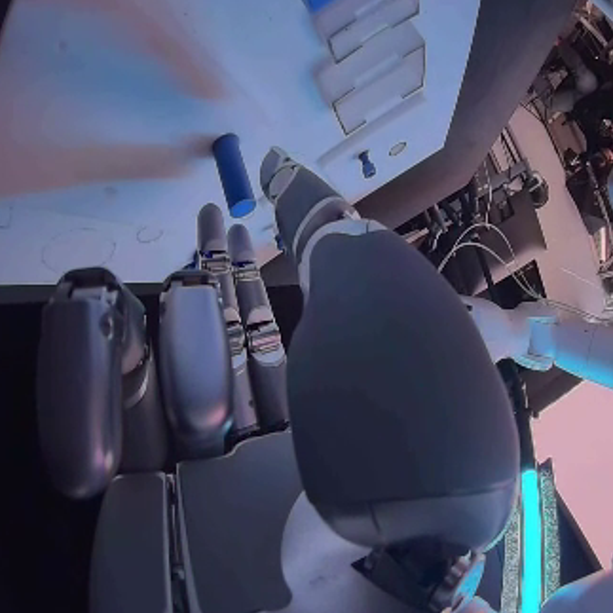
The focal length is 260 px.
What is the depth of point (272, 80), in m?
0.13
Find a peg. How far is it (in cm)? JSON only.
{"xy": [232, 171], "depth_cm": 13.2}
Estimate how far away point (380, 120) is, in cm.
20.3
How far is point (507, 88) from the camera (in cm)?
23.9
